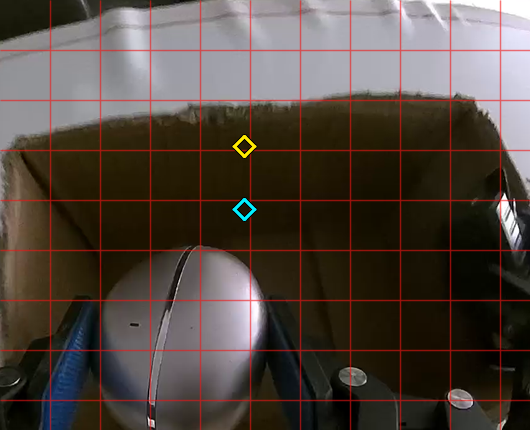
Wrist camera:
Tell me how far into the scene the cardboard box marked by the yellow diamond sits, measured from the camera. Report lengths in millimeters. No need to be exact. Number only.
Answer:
169
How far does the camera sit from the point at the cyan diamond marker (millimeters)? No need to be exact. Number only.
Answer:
235
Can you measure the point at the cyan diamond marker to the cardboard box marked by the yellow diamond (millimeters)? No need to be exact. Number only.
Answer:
72
